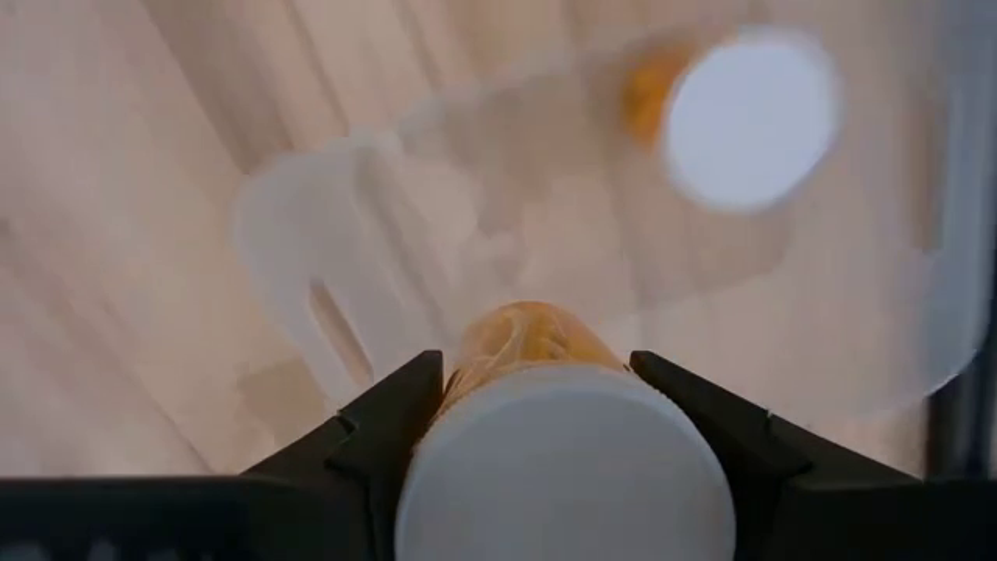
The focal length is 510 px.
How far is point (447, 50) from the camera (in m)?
0.195
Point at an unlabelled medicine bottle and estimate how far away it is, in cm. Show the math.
Position in the image: (564, 452)
Opposite edges: (427, 430), (697, 430)
Size in pixels = 697 - 427 = 270 px
True size: about 3.5 cm
Depth = focal length * true size / size in pixels = 510 * 3.5 / 270 = 6.6 cm
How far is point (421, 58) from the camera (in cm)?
19.6
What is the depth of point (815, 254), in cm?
23.0
